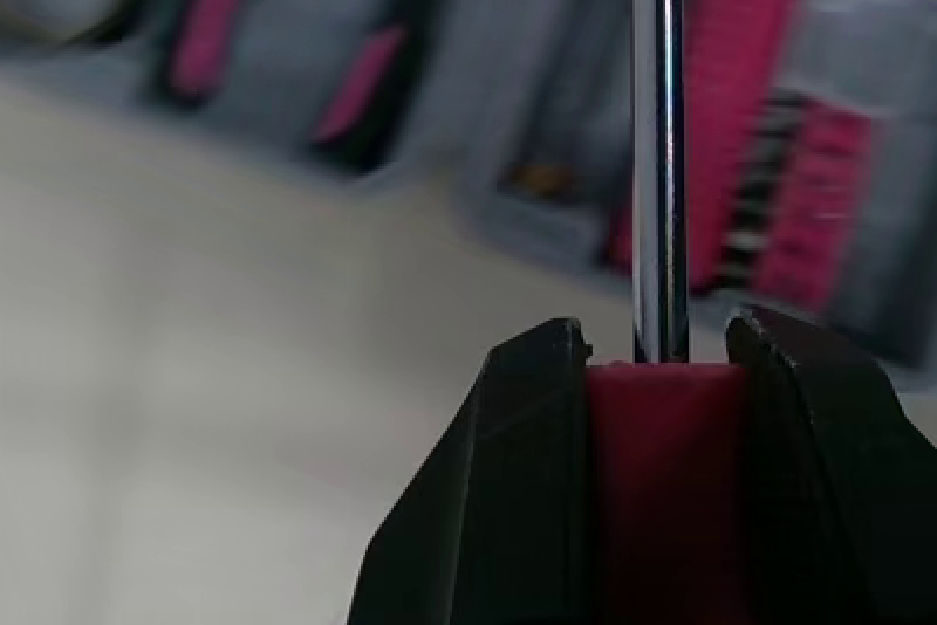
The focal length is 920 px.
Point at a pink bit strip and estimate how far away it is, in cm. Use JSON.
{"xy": [371, 64], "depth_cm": 20.3}
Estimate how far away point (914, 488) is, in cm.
6.4
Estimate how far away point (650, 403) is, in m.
0.079
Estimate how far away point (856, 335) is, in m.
0.209
